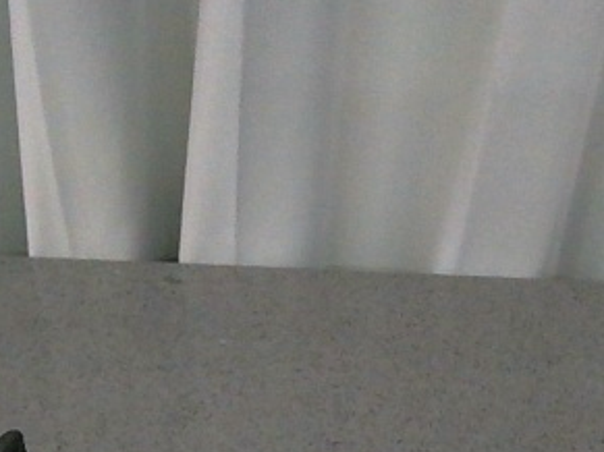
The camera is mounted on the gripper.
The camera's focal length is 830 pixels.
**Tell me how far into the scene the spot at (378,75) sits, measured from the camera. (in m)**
The depth is 0.621 m.

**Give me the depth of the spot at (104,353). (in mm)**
Looks like 567 mm.

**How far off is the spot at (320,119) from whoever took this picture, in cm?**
That's 62.2 cm.

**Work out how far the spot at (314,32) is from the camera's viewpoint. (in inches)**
Depth: 23.0 in.

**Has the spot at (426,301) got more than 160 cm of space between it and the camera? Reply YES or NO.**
NO.

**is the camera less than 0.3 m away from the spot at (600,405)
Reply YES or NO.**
NO.

